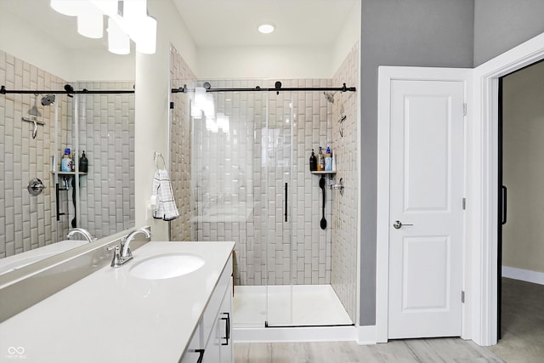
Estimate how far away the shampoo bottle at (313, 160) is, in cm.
310.5
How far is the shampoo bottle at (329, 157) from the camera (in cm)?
304.1
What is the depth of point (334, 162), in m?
3.012
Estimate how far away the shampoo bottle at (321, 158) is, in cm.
309.8
